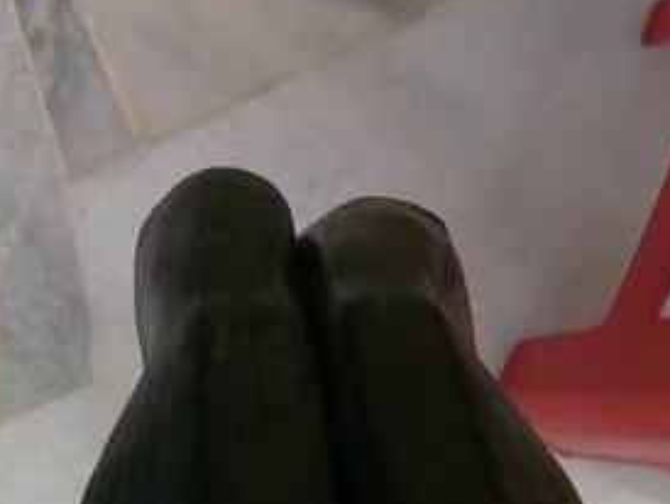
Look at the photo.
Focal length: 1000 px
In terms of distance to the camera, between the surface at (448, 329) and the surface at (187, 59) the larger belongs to the surface at (187, 59).
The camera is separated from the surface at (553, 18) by 714 mm.
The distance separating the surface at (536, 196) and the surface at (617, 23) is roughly 140 mm.
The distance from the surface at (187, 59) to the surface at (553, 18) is 259 mm.
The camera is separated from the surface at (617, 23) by 723 mm.
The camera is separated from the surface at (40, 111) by 640 mm.
